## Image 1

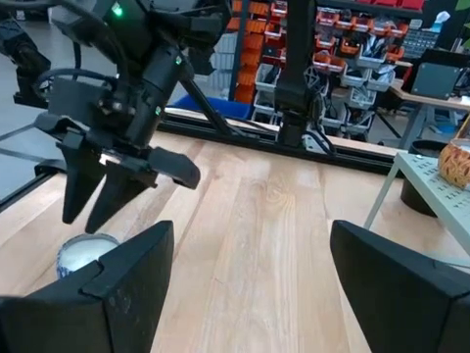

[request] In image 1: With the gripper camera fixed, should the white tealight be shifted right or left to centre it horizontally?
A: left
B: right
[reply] B
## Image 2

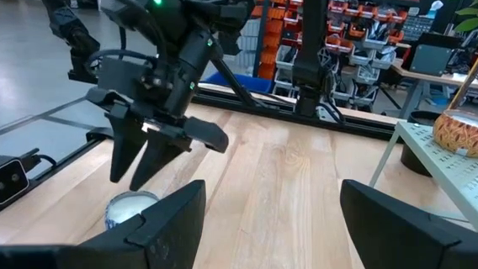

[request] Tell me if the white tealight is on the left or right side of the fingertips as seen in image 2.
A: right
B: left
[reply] B
